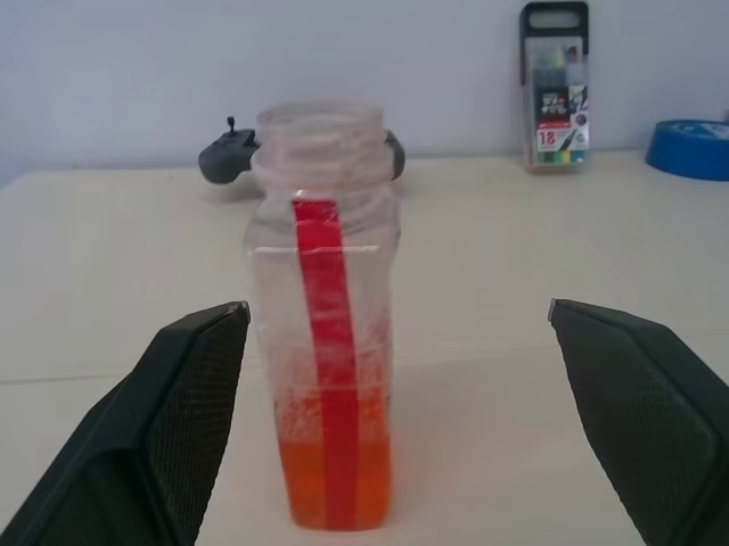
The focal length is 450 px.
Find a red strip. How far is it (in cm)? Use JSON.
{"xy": [317, 216], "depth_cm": 11.8}
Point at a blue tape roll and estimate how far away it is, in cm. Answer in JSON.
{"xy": [697, 139], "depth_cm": 52.2}
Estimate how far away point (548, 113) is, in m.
0.53
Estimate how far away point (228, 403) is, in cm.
8.7
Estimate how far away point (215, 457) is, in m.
0.08
